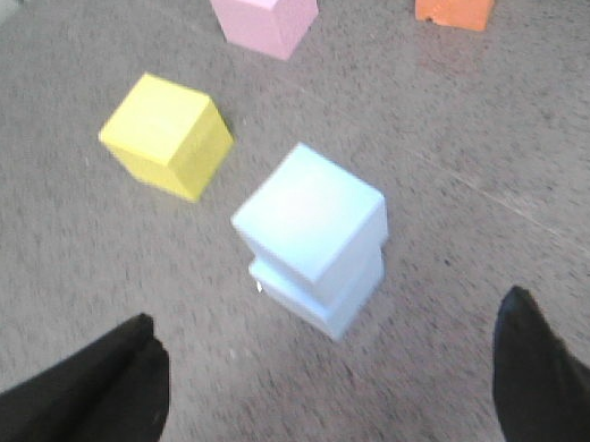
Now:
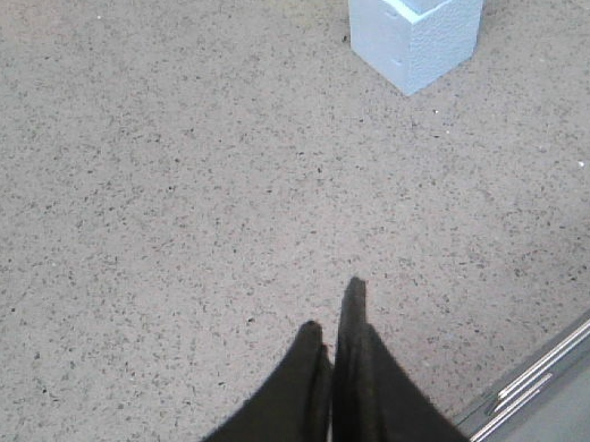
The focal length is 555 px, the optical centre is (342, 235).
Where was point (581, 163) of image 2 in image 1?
hidden
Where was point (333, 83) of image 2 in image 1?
[262, 345]
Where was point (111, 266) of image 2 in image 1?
out of view
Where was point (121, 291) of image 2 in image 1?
out of view
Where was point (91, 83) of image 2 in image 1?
hidden
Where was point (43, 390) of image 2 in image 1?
out of view
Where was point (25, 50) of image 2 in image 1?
out of view
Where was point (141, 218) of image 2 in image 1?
out of view
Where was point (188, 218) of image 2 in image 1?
out of view
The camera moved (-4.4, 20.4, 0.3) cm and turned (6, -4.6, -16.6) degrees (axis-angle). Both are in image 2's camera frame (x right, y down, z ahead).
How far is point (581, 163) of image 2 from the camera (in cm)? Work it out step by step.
Match in image 1: hidden, so can't triangulate
Depth ≈ 33.2 cm
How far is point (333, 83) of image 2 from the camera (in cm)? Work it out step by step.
Match in image 1: (262, 345)
Lens distortion: small
Corrected for the turn = (262, 345) rotated by (-6, 4.6, 16.6) degrees = (268, 383)
Disparity in y = 383 − 83 = 300 px
Pixels from centre = 383 − 235 = 148 px
Depth = (focal length × move down − pixels from centre × move ahead) / disparity = (555 × 20.4 − 148 × 0.3) / 300 = (11322 − 44.4) / 300 = 11277.6 / 300 = 37.6 cm
